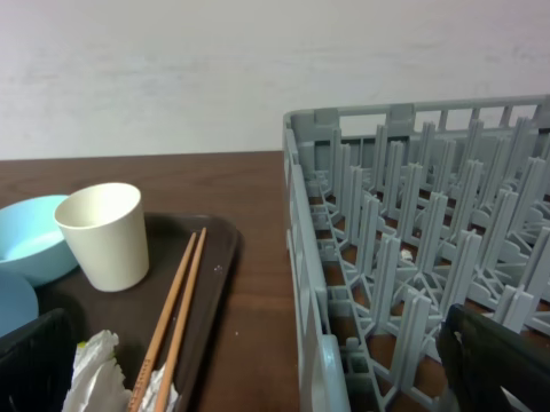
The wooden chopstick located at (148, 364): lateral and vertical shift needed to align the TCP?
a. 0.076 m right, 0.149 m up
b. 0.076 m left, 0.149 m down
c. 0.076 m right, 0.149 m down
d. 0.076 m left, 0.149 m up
b

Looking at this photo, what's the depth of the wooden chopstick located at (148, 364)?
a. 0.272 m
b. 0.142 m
a

